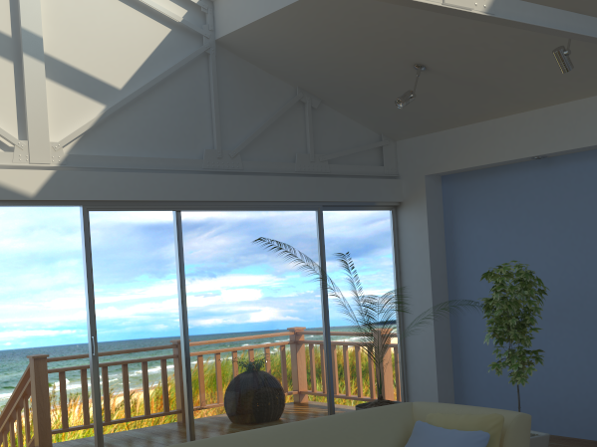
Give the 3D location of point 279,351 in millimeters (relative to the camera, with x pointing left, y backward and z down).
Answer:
(152, -7138, 1039)

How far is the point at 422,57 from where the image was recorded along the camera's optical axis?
20.9ft

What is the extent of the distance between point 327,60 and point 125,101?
1530 millimetres

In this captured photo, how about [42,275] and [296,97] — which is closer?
[296,97]

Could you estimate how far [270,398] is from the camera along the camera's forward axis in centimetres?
705

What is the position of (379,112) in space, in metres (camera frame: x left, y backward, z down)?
(-0.69, -7.51, -0.93)

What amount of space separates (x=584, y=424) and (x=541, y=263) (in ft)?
4.27

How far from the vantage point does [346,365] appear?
7574mm

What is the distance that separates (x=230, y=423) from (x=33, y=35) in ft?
10.3

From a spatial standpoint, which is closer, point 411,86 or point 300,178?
point 411,86

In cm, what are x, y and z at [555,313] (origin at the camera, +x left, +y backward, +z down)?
(-202, -677, 70)

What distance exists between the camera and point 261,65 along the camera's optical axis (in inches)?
285

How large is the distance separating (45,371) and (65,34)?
319 cm

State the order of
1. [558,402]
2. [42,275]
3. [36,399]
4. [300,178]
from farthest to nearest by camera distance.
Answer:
[42,275] → [36,399] → [300,178] → [558,402]

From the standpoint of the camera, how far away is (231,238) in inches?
275

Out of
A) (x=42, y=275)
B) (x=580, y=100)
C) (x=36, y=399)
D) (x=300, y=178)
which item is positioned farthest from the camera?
(x=42, y=275)

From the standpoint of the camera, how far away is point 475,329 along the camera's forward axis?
7.48 meters

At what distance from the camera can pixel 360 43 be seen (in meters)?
6.43

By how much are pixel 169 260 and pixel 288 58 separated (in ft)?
5.94

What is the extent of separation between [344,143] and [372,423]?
3.61 m

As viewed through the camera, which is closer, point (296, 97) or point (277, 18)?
point (277, 18)

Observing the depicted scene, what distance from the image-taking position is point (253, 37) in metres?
6.80

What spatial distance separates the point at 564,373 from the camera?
22.0 feet
